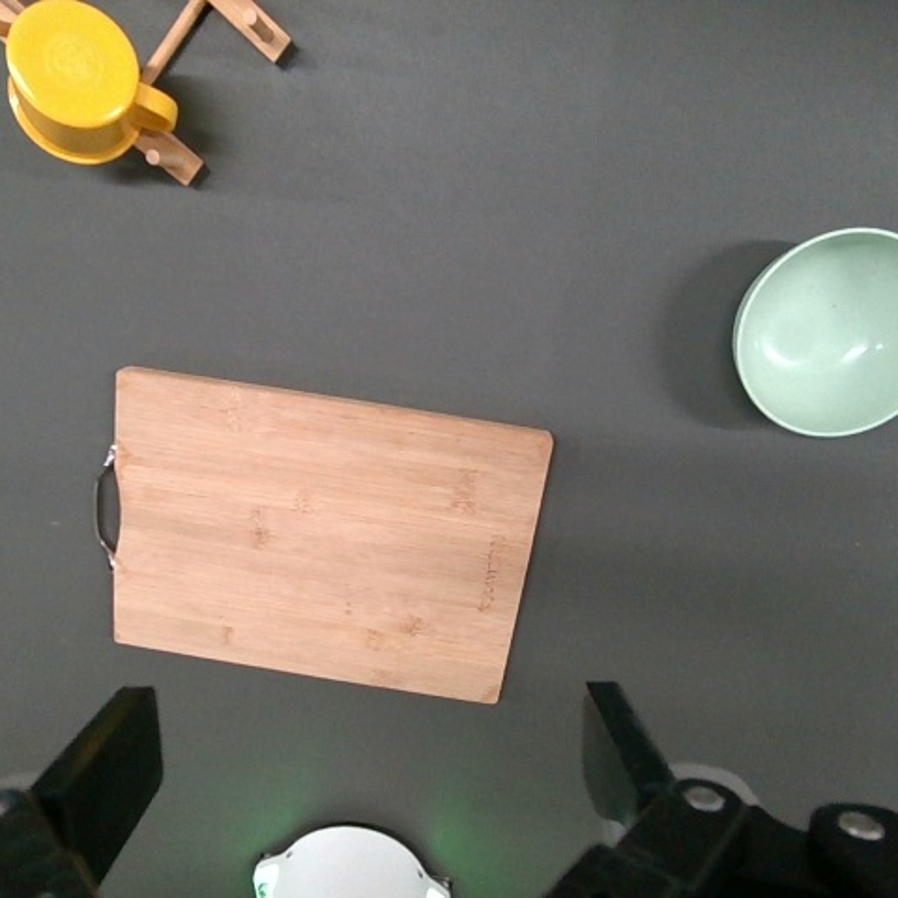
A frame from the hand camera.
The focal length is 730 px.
### How far into the scene is the wooden board, counting from the camera?
(A) 0.905 metres
(B) 0.573 metres
(C) 1.430 metres
(B) 0.573 metres

### the wooden board, width
(A) 0.327 metres
(B) 0.227 metres
(C) 0.470 metres
(A) 0.327 metres

